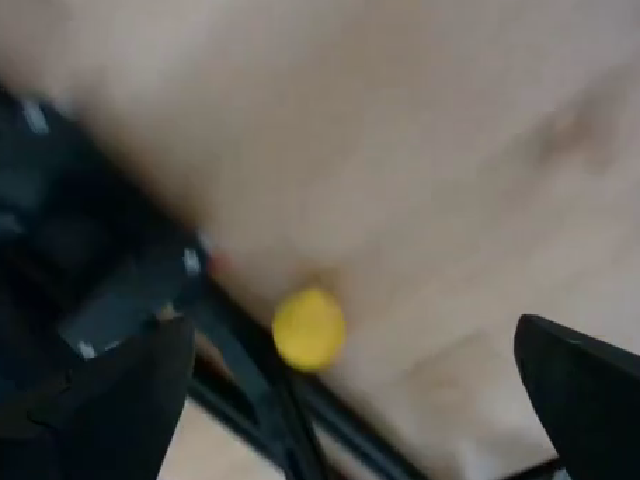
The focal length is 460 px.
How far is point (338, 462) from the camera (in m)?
0.361
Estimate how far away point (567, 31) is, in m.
0.214
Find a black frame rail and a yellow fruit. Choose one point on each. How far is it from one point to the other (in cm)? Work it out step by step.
Black frame rail: at (272, 403), depth ≈ 28.0 cm
Yellow fruit: at (310, 323), depth ≈ 26.8 cm
Offset in the image plane ≈ 5.6 cm
Depth offset = 28.0 - 26.8 = 1.2 cm
Straight-line distance = √(offset in the image plane² + depth offset²) = √(5.6² + 1.2²) = 5.7 cm
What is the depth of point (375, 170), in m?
0.253
